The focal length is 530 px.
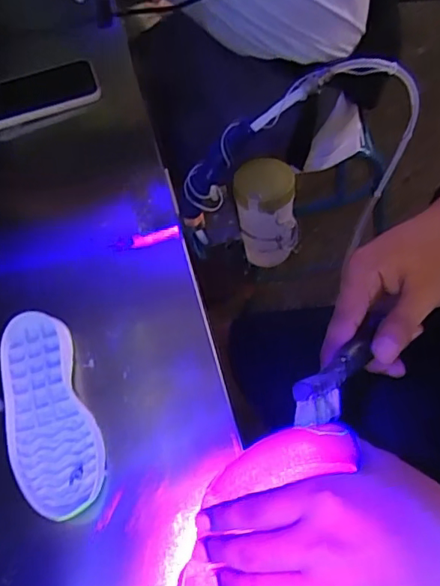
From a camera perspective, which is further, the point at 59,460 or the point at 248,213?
the point at 248,213

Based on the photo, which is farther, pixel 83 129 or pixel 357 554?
pixel 83 129

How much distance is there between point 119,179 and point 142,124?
97 millimetres

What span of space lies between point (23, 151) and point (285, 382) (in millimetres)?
542

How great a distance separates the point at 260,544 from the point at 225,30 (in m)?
0.60

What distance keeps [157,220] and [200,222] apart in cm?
5.0

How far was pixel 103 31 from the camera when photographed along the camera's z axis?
0.64 metres

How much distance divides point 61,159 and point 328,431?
2.351ft

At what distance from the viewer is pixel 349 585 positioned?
9.61 inches

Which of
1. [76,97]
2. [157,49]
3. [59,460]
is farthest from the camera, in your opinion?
[157,49]

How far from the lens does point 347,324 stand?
35.0 centimetres

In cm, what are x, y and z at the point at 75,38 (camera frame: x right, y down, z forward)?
(-17.5, -31.0, 67.7)

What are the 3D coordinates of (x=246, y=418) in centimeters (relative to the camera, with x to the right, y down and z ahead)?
(3.4, 16.0, 65.6)

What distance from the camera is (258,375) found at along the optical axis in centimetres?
67.1

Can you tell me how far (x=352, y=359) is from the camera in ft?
1.09

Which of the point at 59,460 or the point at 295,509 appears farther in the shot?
the point at 59,460

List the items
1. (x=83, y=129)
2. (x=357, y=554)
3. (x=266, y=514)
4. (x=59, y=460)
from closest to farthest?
(x=357, y=554) → (x=266, y=514) → (x=59, y=460) → (x=83, y=129)

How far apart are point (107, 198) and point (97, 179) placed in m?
0.04

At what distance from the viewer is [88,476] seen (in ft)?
1.56

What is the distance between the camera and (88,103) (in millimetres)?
726

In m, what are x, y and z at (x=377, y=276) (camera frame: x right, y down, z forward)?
(0.109, -0.011, 0.358)

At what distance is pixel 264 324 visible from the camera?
710mm

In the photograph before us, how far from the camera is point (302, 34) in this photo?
691mm
